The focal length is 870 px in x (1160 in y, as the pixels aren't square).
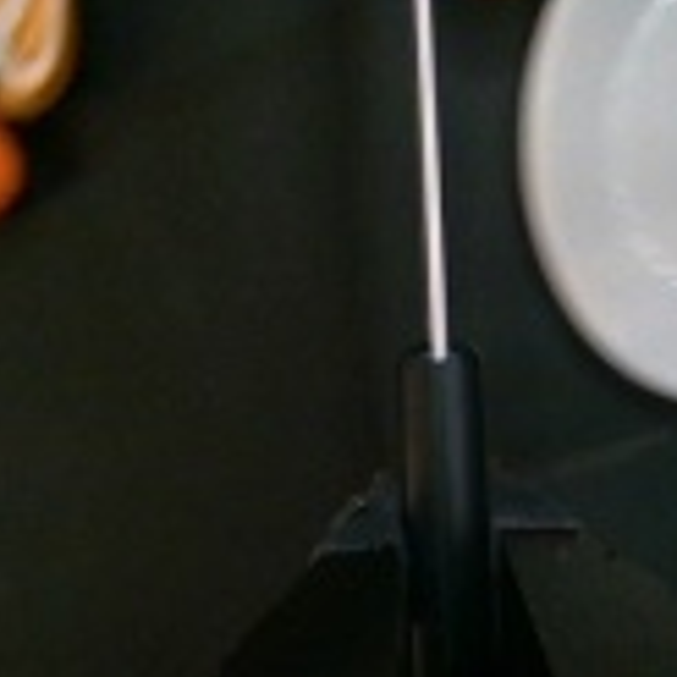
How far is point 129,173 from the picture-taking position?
0.252 metres

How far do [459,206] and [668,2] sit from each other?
6.4cm

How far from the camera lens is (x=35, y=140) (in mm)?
257

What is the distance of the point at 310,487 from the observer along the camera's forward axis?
24.5 centimetres

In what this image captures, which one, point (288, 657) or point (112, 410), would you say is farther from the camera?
point (112, 410)

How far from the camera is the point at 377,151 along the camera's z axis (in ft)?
0.781

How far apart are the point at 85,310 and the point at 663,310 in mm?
161

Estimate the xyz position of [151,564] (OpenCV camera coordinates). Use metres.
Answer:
(-0.055, 0.050, 0.256)

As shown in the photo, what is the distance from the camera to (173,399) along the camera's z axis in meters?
0.252

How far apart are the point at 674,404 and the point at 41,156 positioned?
0.185 metres

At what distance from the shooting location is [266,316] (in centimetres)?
24.6

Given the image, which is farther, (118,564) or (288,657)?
(118,564)

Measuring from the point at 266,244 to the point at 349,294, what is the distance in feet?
0.084

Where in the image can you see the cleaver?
(426,101)

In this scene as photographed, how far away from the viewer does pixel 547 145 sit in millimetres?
217

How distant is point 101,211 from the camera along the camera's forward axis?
0.834 ft

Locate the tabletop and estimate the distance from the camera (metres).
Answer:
(85, 542), 0.259 metres

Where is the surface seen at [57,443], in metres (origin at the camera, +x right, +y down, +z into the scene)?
(-0.082, 0.023, 0.260)

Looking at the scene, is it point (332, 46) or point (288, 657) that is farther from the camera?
point (332, 46)
